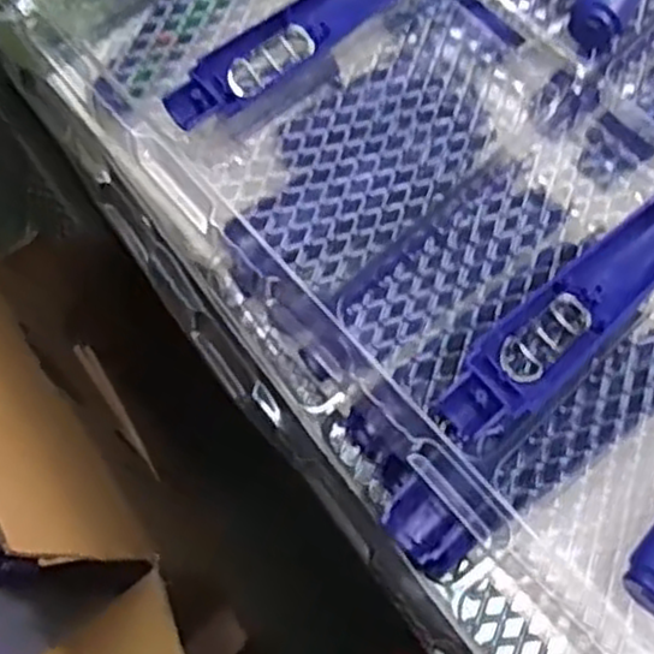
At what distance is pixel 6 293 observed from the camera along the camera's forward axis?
0.80m

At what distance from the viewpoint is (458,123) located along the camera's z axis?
0.47 metres

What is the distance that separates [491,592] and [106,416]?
547mm

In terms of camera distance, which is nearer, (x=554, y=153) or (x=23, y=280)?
(x=554, y=153)

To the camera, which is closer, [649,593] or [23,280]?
[649,593]

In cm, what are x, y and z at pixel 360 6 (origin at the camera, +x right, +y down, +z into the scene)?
(1.9, -18.3, 47.9)

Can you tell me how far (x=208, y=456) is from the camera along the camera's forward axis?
985 millimetres

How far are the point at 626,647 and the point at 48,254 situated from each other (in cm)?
69.4

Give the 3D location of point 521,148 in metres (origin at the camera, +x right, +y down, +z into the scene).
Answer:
(0.107, -0.098, 0.471)

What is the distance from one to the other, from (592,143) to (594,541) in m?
0.21

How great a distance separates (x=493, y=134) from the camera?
47.1cm

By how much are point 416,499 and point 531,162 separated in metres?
0.19

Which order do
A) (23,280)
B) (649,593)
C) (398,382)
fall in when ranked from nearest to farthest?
(649,593), (398,382), (23,280)

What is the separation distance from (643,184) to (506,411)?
6.21 inches

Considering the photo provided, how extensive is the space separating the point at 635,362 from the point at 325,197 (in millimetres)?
177

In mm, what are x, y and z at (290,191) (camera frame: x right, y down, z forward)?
(-19, -72, 457)

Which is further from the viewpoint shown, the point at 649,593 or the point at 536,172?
the point at 536,172

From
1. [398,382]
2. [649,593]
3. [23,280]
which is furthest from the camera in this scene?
[23,280]

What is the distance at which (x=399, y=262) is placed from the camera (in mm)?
447

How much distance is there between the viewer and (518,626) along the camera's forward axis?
431mm

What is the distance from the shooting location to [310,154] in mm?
463

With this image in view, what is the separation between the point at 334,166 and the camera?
0.46m

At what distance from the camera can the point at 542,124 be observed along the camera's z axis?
1.566 ft
